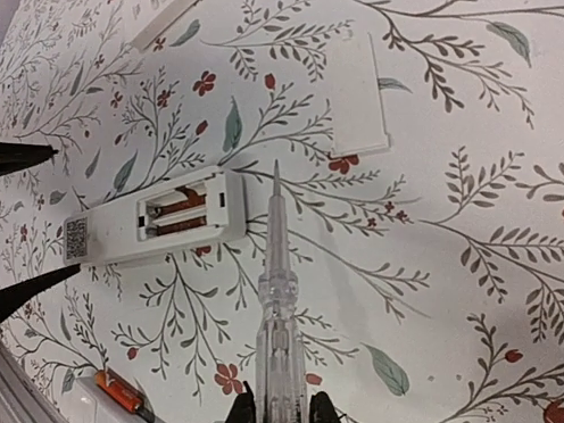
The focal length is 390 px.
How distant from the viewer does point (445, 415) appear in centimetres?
13.2

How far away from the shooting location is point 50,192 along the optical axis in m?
0.305

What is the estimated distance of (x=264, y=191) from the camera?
190 mm

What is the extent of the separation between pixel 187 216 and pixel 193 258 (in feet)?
0.081

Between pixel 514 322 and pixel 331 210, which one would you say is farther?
pixel 331 210

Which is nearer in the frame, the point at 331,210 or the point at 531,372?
the point at 531,372

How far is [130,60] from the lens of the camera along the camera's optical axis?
10.66 inches

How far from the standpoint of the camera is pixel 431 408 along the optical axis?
0.445ft

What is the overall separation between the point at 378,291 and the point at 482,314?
4.4 cm

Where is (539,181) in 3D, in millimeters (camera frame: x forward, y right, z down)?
(128, 100, -12)

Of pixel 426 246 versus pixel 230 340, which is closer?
pixel 426 246

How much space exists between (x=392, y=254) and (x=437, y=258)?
0.74 inches

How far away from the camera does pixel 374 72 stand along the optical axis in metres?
0.167

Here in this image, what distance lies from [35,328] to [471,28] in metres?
0.392

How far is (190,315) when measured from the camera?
20.3cm

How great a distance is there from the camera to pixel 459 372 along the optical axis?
0.133 meters

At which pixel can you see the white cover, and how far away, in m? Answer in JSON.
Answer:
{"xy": [356, 98], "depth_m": 0.171}

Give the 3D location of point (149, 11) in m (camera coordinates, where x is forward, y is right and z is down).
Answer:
(0.243, -0.095, -0.143)

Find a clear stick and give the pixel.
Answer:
(276, 268)
